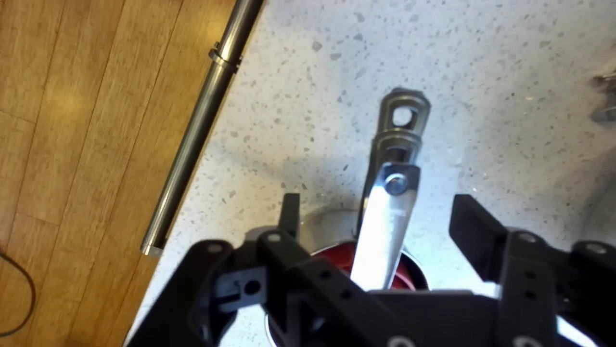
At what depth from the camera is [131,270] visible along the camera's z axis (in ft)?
4.312

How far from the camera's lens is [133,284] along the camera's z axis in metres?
1.337

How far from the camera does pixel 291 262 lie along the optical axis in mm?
103

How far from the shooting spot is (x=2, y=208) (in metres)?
1.186

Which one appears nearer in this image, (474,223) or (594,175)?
(474,223)

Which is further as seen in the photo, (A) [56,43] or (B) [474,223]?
(A) [56,43]

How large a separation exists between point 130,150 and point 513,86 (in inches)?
46.55

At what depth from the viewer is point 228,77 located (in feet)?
0.810

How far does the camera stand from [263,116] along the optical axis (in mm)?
183

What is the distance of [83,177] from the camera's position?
1.167 meters

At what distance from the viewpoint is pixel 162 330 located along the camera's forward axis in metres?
0.081

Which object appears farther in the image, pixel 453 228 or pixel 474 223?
pixel 453 228

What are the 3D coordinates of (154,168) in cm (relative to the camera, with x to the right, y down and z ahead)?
(-52.0, -2.0, 117.3)

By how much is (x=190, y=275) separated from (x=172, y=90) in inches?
43.26

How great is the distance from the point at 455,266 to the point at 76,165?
1262 millimetres

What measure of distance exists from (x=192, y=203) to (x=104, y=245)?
1282mm

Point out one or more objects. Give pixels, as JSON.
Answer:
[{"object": "bright silver handle", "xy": [384, 231]}]

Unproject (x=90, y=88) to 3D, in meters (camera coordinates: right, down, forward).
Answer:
(-0.665, -0.261, 1.065)
